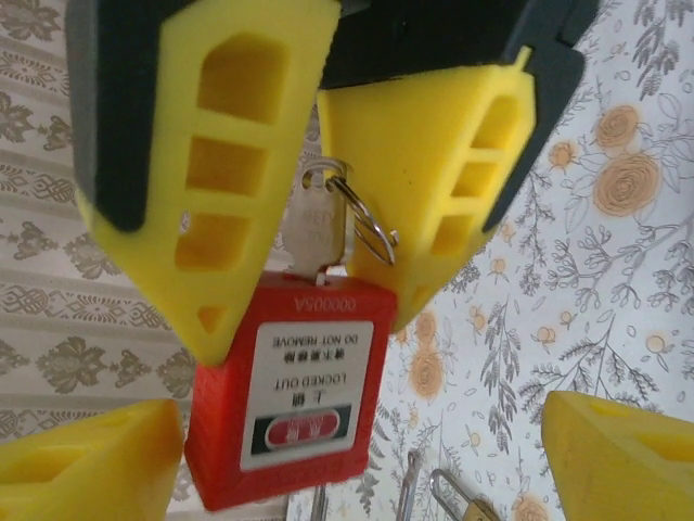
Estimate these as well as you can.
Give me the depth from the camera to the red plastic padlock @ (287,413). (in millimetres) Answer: 84 millimetres
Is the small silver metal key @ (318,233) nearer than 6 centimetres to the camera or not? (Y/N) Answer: N
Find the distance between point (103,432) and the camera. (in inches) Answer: 3 inches
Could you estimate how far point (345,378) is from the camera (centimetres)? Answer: 9 centimetres
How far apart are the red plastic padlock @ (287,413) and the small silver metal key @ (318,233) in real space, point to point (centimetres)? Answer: 4 centimetres
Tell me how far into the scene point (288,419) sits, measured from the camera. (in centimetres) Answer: 8 centimetres
